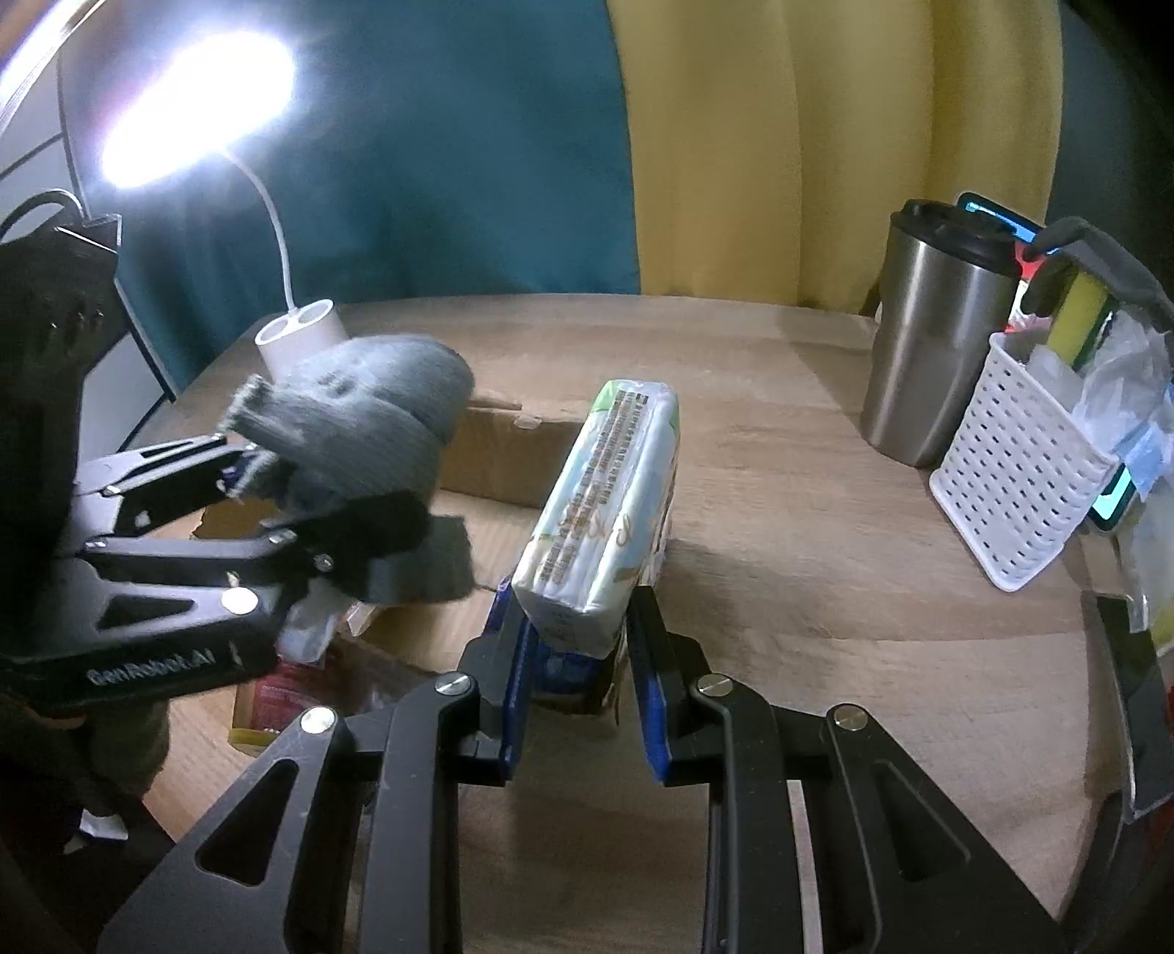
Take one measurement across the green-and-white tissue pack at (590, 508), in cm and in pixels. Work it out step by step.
Physical size ≈ 2.7 cm
Endpoints: (552, 491), (660, 541)
Size in the image = √((660 − 552)² + (541 − 491)²) = 119 px
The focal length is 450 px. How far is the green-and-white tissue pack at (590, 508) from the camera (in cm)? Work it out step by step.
Distance = focal length × physical size / size in the image = 450 × 2.7 / 119 = 10.2 cm
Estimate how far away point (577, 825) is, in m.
0.149
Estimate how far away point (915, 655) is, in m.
0.171
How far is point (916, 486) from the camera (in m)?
0.238
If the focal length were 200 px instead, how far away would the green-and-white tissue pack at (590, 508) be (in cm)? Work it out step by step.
Distance = focal length × physical size / size in the image = 200 × 2.7 / 119 = 4.5 cm
